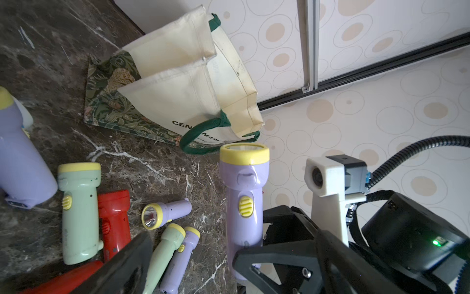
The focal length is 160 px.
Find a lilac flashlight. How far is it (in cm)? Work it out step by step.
Position in the image: (243, 166)
Endpoints: (238, 279), (245, 143)
Size in pixels = sqrt((245 - 238)^2 + (279 - 143)^2) = 136 px
Real size: about 11.3 cm
Depth = focal length * real size / size in pixels = 160 * 11.3 / 136 = 13.3 cm
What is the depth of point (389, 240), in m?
0.172
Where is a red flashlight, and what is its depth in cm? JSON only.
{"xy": [113, 201], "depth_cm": 25.0}
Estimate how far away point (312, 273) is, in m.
0.137
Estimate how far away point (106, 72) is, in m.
0.302
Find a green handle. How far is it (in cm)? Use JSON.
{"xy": [219, 121], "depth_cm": 24.0}
